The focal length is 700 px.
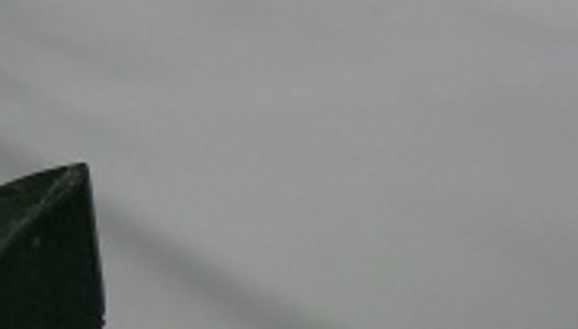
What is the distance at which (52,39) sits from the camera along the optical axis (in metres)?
0.39

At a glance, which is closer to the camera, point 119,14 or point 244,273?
point 244,273

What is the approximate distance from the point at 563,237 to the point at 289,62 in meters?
0.16

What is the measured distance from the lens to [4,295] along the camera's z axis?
0.07m

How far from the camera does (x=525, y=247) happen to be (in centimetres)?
24.3

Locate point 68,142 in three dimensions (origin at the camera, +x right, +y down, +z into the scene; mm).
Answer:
(-98, -10, 322)

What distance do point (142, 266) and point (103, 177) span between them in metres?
0.06

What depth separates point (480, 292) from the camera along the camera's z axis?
0.23 meters

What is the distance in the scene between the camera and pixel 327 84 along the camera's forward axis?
327 millimetres

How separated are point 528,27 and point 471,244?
0.475 ft

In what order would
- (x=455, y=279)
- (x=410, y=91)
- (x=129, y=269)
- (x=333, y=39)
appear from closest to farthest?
(x=455, y=279)
(x=129, y=269)
(x=410, y=91)
(x=333, y=39)

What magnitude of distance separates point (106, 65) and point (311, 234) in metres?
0.16

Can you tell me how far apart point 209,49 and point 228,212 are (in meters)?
0.12

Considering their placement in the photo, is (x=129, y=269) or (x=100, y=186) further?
(x=100, y=186)

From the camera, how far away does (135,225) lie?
0.910ft

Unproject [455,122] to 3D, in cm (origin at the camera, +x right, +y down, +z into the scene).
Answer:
(7.2, -1.8, 29.6)

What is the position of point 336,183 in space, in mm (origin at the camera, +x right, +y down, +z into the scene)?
(20, 8, 279)

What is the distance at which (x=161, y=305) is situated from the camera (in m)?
0.25

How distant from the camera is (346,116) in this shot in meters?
0.31

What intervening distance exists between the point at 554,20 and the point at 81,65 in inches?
9.57

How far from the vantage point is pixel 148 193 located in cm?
29.0

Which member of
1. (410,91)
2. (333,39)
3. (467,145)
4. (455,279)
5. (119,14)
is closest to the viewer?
(455,279)
